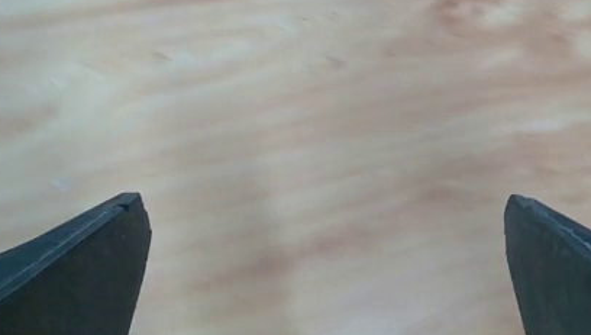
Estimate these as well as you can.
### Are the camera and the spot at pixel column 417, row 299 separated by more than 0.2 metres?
Yes

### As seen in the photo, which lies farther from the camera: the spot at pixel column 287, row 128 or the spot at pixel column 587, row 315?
The spot at pixel column 287, row 128

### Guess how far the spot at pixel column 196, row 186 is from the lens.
Approx. 0.30 metres

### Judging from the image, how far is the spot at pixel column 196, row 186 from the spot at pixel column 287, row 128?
Approx. 0.05 metres

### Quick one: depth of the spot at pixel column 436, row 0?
Approx. 0.34 metres

